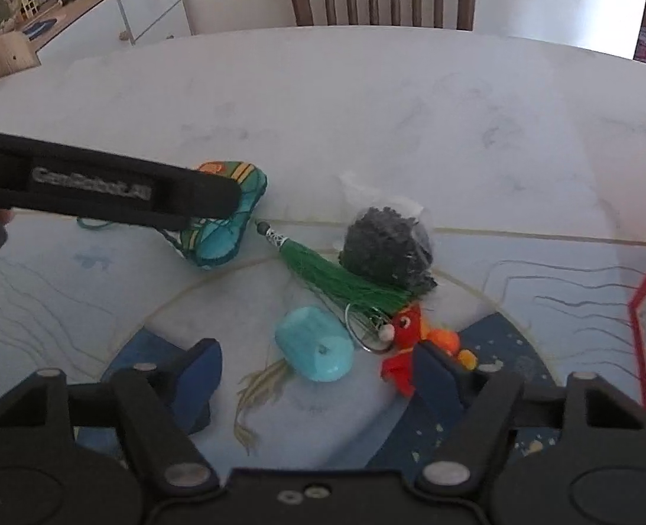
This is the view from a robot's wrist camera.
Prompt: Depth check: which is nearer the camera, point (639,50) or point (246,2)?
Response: Point (246,2).

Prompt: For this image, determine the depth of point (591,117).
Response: About 30.8 cm.

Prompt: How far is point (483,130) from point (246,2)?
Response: About 98.5 cm.

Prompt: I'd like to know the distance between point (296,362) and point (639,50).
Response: About 276.1 cm.

